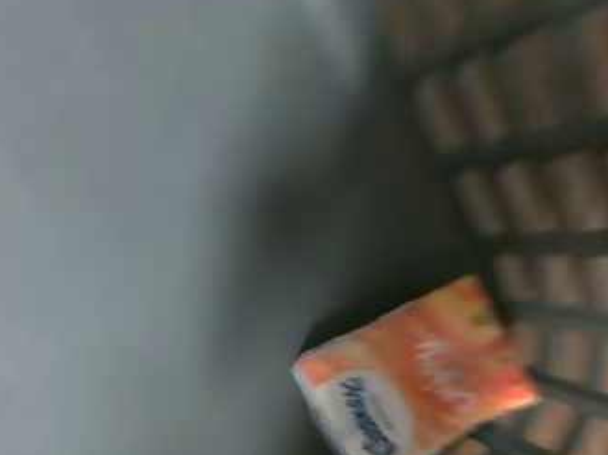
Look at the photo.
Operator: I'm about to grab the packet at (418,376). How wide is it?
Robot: 0.048 meters
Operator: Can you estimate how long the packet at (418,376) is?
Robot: 0.073 meters
